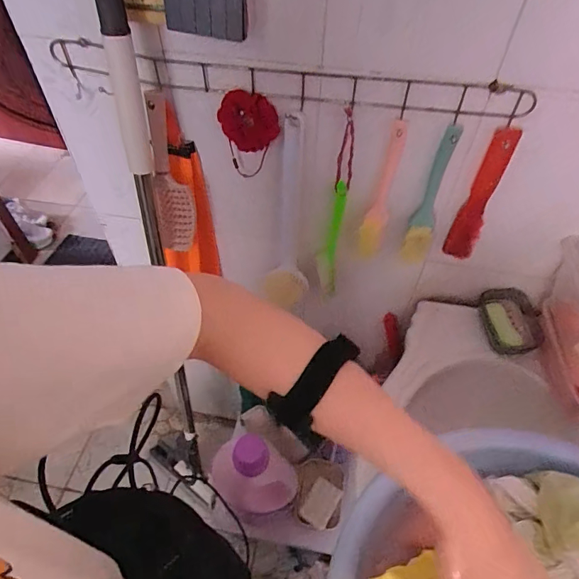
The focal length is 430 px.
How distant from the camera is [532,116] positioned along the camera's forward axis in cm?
49.9

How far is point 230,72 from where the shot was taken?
516 millimetres

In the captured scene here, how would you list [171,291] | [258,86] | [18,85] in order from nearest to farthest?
[171,291]
[258,86]
[18,85]

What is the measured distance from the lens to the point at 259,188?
64.6cm

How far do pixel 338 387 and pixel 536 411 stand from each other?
1.772ft

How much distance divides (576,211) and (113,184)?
2.276 ft

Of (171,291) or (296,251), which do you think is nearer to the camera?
(171,291)

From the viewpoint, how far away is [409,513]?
0.446m

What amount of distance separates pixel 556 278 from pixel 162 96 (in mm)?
630

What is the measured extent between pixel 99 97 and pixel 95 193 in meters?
0.204

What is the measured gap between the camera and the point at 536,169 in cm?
55.3

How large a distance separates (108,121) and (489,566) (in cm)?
65.0

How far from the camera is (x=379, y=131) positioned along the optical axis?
0.540 meters

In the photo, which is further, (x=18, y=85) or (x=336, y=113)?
(x=18, y=85)

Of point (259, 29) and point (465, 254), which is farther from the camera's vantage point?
point (465, 254)

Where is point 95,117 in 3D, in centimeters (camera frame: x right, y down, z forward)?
(-27.4, -24.3, 60.7)

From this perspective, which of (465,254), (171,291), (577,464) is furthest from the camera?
(465,254)

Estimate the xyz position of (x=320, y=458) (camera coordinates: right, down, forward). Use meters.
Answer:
(0.067, 0.365, 0.927)

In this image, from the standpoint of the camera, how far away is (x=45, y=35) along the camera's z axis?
0.547 m

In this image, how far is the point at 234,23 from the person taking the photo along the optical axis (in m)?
0.478

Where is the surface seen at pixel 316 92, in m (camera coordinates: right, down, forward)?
(0.032, -0.234, 0.511)

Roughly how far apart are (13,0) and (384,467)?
66.6 centimetres

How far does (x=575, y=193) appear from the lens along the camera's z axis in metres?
0.571
